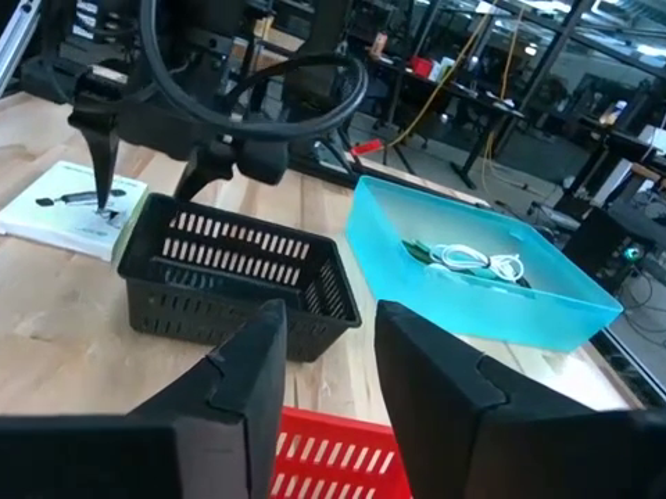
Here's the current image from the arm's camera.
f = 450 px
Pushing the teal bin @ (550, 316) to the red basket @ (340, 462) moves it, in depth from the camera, closer
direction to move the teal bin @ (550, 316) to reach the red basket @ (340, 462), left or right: left
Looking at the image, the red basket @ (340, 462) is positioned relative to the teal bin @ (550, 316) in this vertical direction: down.
